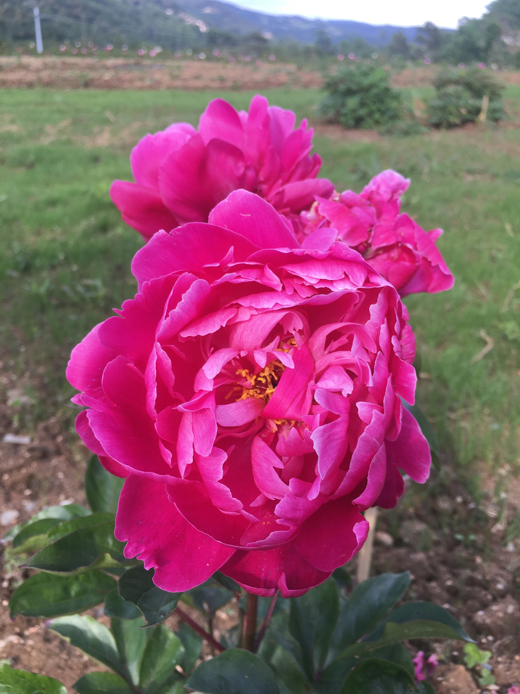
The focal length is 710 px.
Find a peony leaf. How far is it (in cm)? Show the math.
Pixel: (60, 594)
Edge pixels: (9, 604), (115, 584)
Apparent size = sqrt((115 - 9)^2 + (604 - 584)^2) = 108 px
Physical size: about 6.2 cm
Depth = focal length * physical size / apparent size = 710 * 6.2 / 108 = 40.8 cm
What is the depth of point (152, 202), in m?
0.35
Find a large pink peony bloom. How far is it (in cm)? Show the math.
Pixel: (250, 401)
Edge pixels: (248, 588), (256, 196)
Apparent size = sqrt((256 - 248)^2 + (588 - 196)^2) = 392 px
Physical size: about 15.6 cm
Depth = focal length * physical size / apparent size = 710 * 15.6 / 392 = 28.3 cm
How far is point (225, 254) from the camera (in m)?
0.29
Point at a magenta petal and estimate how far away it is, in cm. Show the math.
Pixel: (187, 251)
Edge pixels: (131, 263), (245, 239)
Apparent size = sqrt((245 - 131)^2 + (263 - 239)^2) = 116 px
Physical size: about 4.7 cm
Depth = focal length * physical size / apparent size = 710 * 4.7 / 116 = 28.8 cm
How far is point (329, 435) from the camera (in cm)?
26.9
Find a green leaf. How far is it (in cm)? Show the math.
Pixel: (409, 627)
Edge pixels: (341, 652), (452, 617)
Apparent size = sqrt((452 - 341)^2 + (652 - 617)^2) = 116 px
Physical size: about 6.6 cm
Depth = focal length * physical size / apparent size = 710 * 6.6 / 116 = 40.4 cm
